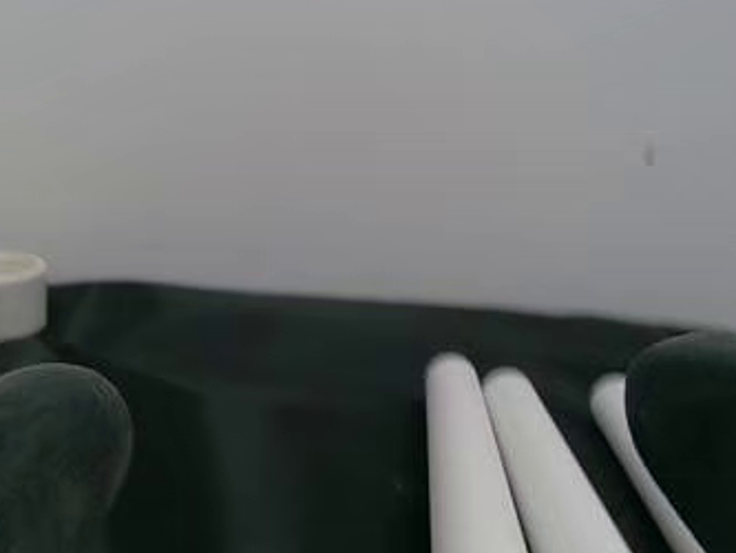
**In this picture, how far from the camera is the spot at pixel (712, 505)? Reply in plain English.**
Depth: 0.088 meters.

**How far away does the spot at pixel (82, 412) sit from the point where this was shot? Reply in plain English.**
It's roughly 0.085 meters from the lens.

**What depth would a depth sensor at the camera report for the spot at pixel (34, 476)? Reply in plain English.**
It's roughly 0.072 meters from the lens.

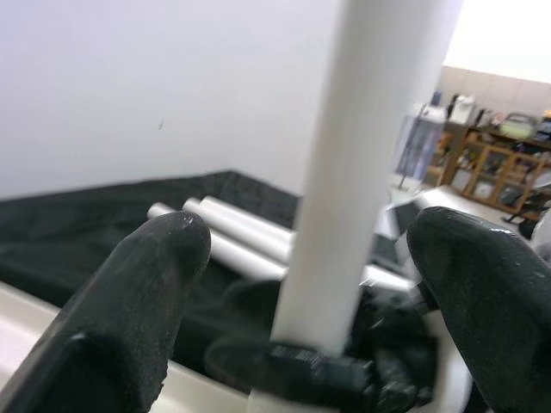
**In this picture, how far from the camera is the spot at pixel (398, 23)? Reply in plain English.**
Depth: 0.120 meters.

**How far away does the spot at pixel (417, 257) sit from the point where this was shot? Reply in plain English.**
It's roughly 0.096 meters from the lens.

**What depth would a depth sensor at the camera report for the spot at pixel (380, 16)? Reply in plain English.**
It's roughly 0.120 meters from the lens.

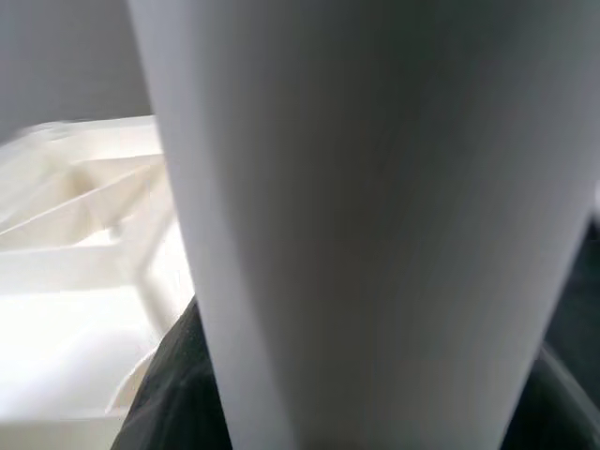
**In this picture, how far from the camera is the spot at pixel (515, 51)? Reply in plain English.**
Depth: 0.041 meters.

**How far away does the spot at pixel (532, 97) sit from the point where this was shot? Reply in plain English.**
It's roughly 0.043 meters from the lens.

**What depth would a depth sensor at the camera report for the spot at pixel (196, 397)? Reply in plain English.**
It's roughly 0.062 meters from the lens.

